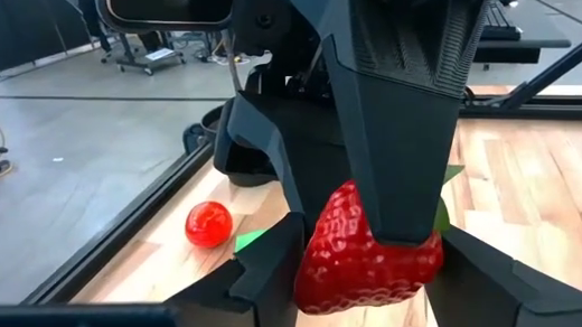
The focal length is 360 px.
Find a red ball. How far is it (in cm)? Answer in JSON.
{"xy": [208, 224], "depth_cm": 41.5}
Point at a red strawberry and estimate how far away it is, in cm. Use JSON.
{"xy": [357, 258], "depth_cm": 7.8}
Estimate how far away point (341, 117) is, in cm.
8.1
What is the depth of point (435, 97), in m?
0.081
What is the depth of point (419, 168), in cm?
7.5
